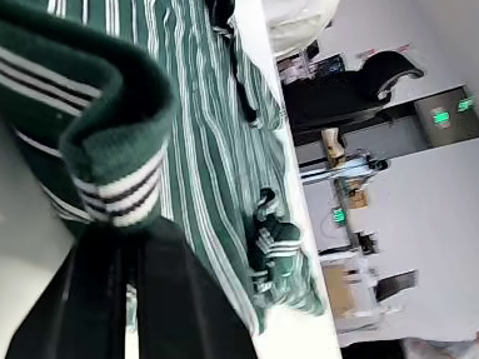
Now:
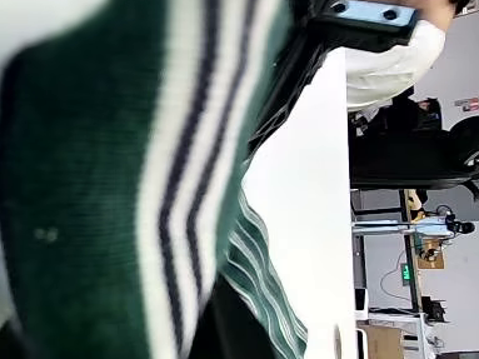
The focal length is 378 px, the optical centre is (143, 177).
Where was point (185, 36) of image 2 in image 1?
moved
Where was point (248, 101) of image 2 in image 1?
moved
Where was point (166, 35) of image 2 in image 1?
moved
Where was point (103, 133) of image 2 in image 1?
moved
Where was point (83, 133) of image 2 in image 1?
moved
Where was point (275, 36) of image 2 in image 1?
moved
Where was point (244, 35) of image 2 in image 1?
moved
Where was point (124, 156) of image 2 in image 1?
moved
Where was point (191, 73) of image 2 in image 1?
moved
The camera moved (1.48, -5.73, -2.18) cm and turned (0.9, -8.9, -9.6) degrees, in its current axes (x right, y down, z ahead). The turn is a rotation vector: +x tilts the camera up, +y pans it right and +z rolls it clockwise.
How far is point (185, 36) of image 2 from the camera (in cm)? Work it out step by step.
In image 1: it moved, so can't triangulate
Depth ~ 6.5 cm
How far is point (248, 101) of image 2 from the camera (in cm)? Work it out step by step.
In image 1: it moved, so can't triangulate
Depth ~ 7.2 cm
